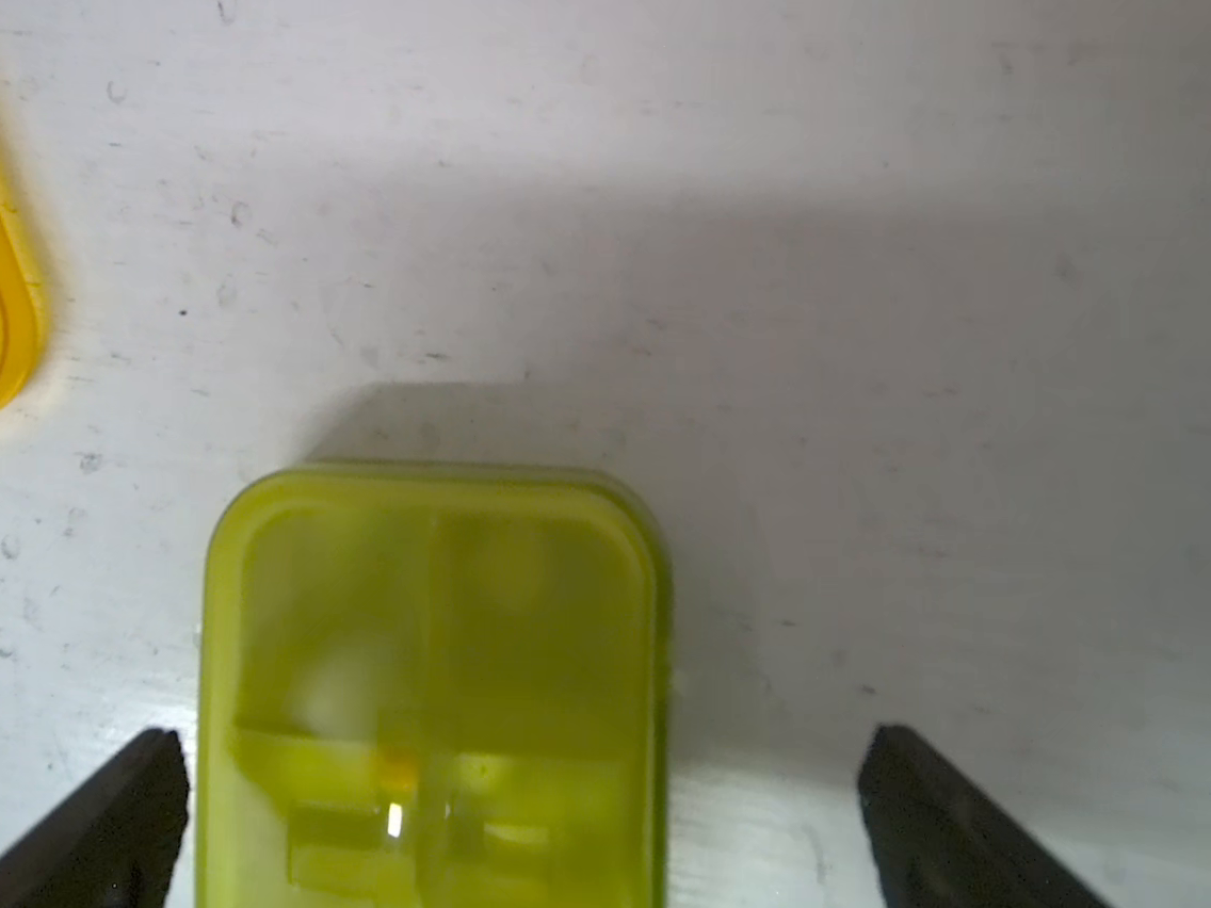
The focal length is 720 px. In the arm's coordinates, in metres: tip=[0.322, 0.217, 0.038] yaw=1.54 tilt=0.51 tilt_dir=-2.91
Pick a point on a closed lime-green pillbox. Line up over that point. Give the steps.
Closed lime-green pillbox: at (431, 719)
Spot straight below the gripper: (538, 730)
Offset right in the picture ≈ -0.016 m
Offset up in the picture ≈ 0.001 m
Picture right, in the arm's axes = (cos(yaw), sin(yaw)) = (cos(1.54), sin(1.54)) = (0.031, 1.000)
Picture up, in the arm's axes = (-sin(yaw), cos(yaw)) = (-1.000, 0.031)
Move = offset right × picture right + offset up × picture up = -0.016 × (0.031, 1.000) + 0.001 × (-1.000, 0.031) = (-0.001, -0.016) m
New position = tip + move = (0.322, 0.217) + (-0.001, -0.016) = (0.321, 0.201) m
Length of the move = √((-0.001)² + (-0.016)²) = 0.016 m
Already lined up (within 0.02 m)? 0.016 < 0.02, so yes
